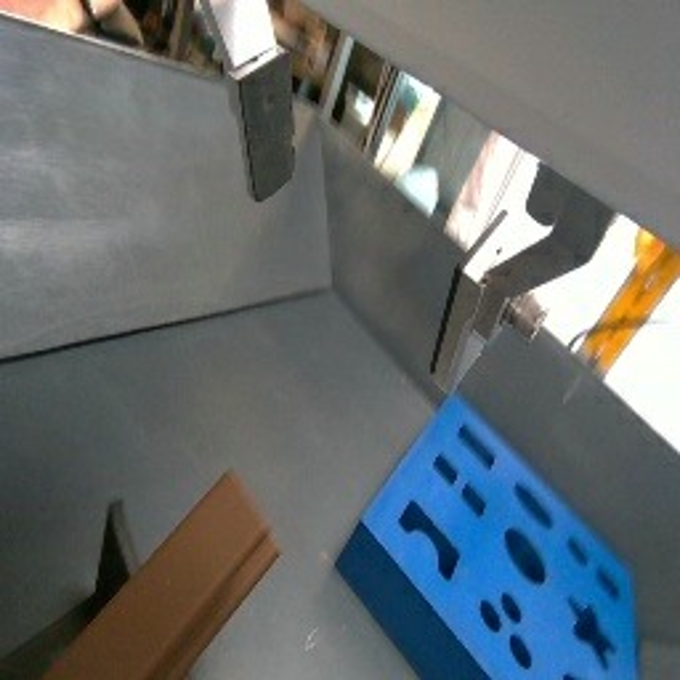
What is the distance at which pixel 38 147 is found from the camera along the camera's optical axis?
345mm

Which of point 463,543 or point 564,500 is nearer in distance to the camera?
point 463,543

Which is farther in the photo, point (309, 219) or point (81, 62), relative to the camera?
point (309, 219)

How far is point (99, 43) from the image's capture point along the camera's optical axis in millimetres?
392

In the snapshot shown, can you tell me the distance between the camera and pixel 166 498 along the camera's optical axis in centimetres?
31.2

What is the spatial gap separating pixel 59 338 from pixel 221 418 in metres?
0.143

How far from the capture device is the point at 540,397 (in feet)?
1.617

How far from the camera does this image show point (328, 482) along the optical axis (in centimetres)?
39.4

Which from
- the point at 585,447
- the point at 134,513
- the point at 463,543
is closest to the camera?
the point at 134,513

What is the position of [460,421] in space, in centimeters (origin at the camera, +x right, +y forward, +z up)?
(14.5, 46.8, -6.9)

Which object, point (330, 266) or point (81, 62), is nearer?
point (81, 62)

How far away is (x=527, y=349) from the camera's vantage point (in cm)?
49.9

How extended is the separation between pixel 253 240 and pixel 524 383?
1.174ft

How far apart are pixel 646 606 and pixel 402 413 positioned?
0.300 metres

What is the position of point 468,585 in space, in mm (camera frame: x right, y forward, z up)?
(107, 322, -144)

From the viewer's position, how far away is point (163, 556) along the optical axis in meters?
0.171

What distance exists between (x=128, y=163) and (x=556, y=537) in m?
0.506

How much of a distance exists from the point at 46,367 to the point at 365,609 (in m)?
0.296

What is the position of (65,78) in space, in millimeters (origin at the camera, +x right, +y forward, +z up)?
(-237, 365, 175)

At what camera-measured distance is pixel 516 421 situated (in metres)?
0.506

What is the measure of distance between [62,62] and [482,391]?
0.516 metres

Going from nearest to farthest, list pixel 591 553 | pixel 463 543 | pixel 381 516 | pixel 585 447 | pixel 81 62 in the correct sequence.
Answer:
pixel 381 516, pixel 463 543, pixel 81 62, pixel 591 553, pixel 585 447

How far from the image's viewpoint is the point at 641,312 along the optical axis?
46.9 centimetres
